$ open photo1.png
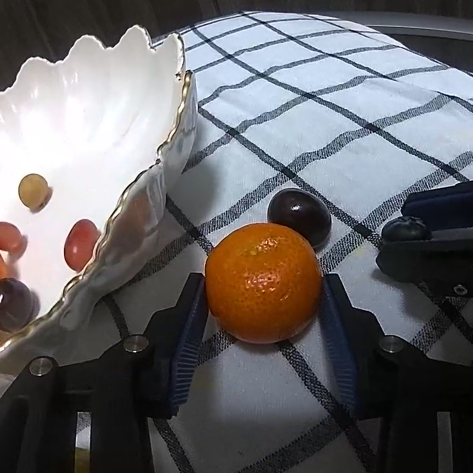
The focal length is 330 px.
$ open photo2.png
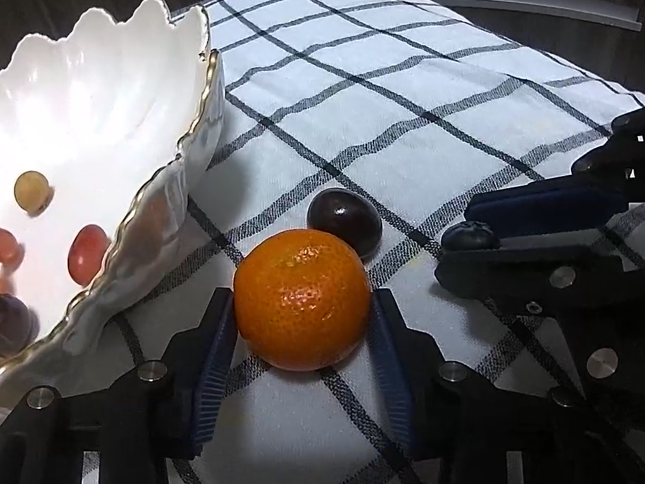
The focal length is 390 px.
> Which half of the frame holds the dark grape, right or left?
left
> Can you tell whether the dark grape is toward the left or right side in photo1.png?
left
